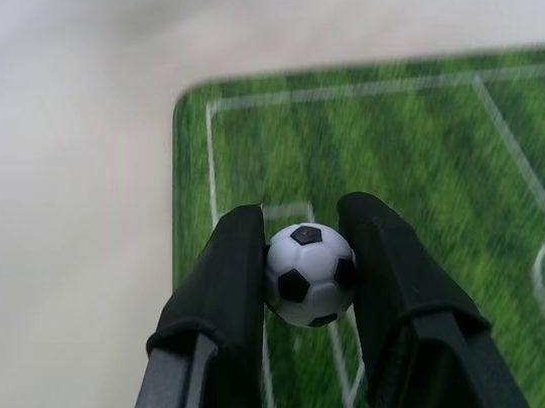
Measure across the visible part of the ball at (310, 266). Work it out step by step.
Actual span ~ 2.1 cm
Edge pixels: (310, 223), (310, 326)
Apparent span = 326 - 223 = 103 px
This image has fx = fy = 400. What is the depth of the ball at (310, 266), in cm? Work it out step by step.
Distance = focal length * actual span / apparent span = 400 * 2.1 / 103 = 8.2 cm
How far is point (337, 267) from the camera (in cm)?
8.0
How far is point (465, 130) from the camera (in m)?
0.15
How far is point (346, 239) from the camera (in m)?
0.09
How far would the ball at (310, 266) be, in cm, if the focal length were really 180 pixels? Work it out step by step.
Distance = focal length * actual span / apparent span = 180 * 2.1 / 103 = 3.7 cm
